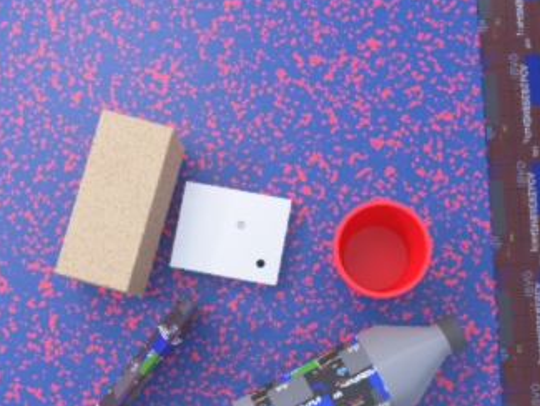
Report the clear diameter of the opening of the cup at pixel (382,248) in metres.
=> 0.066
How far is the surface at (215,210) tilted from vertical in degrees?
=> 90
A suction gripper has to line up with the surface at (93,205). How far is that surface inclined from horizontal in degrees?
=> 0
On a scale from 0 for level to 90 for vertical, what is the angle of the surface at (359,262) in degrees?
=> 0
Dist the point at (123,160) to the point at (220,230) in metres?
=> 0.101
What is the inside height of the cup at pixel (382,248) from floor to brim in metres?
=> 0.071
